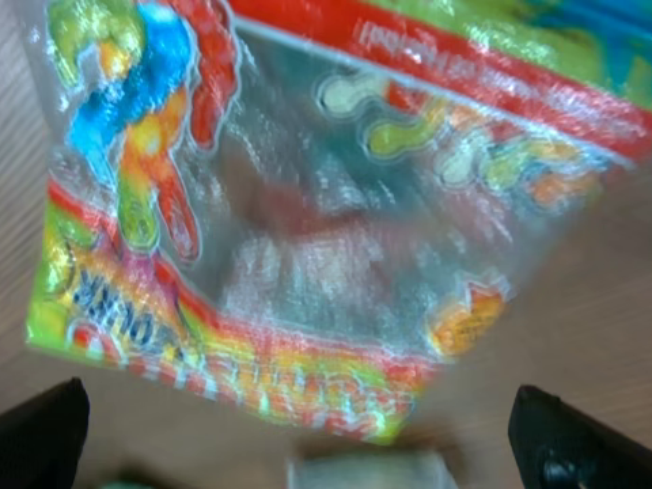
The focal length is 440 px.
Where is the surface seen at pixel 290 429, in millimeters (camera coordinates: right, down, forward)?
(-17, 86, 203)

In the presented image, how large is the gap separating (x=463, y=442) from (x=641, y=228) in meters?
0.118

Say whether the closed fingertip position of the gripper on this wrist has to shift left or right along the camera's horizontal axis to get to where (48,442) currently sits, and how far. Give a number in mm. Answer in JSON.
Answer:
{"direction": "left", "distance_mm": 45}

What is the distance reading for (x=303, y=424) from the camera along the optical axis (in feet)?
0.650

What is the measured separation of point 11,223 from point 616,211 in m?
0.183

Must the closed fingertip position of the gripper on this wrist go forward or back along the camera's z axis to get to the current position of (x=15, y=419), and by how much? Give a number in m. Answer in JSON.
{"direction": "back", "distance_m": 0.025}

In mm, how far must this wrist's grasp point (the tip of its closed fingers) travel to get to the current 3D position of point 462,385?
97

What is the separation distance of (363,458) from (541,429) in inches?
5.59

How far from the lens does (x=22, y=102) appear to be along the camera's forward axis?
0.373 feet

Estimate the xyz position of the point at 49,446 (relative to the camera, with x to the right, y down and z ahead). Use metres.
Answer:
(-0.051, 0.037, 0.078)

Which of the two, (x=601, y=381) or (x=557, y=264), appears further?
(x=601, y=381)

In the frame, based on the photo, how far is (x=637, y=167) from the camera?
0.112 metres

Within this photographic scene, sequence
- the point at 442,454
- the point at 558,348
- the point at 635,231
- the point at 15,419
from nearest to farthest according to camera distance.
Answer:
the point at 15,419 → the point at 635,231 → the point at 558,348 → the point at 442,454

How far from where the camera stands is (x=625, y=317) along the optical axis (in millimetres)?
143

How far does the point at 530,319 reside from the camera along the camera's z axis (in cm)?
14.7

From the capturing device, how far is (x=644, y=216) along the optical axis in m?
0.121

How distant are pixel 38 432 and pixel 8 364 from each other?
15.4cm

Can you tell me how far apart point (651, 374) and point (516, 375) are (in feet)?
0.142

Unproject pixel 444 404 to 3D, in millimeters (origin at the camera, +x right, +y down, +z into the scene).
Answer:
(47, 64, 179)

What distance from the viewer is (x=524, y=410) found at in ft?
0.299

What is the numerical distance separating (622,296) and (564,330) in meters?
0.020

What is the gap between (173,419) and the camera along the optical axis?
208mm

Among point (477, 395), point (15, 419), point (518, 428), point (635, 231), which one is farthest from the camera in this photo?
point (477, 395)

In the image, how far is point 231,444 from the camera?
0.217 meters

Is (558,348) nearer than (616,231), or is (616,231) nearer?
(616,231)

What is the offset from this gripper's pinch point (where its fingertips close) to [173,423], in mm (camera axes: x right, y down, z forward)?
(-68, 52, 115)

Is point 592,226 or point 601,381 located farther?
point 601,381
